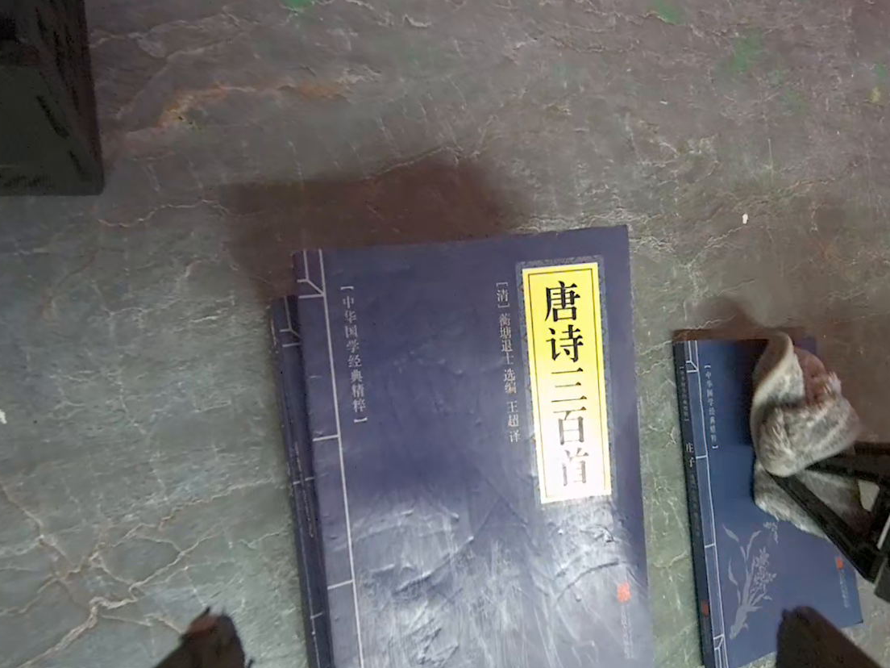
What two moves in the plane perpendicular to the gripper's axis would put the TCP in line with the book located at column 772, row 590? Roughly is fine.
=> Right: 7 inches, down: 8 inches.
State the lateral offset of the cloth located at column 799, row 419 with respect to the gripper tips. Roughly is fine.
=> Right: 7 inches.
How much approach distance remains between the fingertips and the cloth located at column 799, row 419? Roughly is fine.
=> 8 inches.
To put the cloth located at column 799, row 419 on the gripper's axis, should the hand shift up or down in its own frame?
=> Down.
